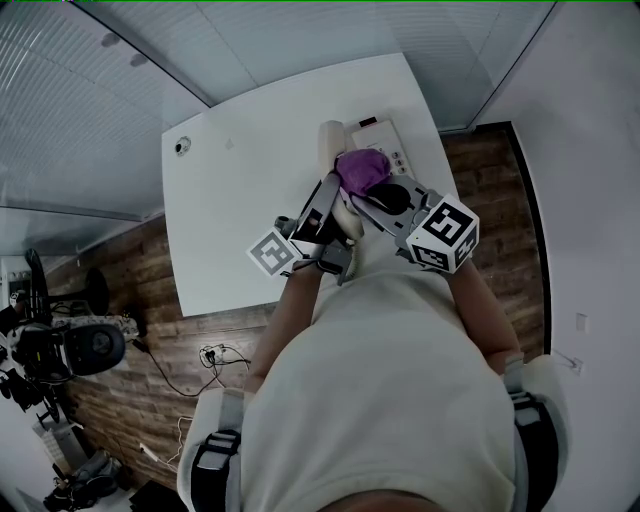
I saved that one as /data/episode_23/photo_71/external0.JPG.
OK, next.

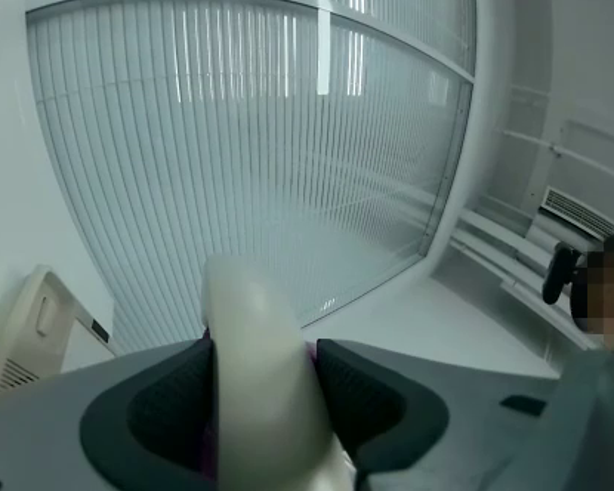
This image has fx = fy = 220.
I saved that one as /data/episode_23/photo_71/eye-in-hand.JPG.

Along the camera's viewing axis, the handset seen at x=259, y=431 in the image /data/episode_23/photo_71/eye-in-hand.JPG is 7.0 centimeters out.
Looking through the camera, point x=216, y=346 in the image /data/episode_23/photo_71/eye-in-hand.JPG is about 8.5 centimeters away.
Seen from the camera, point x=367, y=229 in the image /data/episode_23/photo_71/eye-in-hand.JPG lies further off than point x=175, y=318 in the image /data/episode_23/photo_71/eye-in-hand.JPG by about 35.3 centimeters.
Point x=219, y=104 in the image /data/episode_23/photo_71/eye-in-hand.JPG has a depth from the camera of 38.3 centimeters.
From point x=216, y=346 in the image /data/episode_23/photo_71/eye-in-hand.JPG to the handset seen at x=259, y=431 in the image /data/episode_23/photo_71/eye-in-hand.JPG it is 3.8 centimeters.
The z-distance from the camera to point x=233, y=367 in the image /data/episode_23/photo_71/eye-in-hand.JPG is 8.0 centimeters.
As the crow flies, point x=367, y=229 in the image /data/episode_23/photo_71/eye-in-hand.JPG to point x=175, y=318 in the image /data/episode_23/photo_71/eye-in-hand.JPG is 79.0 centimeters.
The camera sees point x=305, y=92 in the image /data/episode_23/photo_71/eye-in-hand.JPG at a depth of 47.8 centimeters.
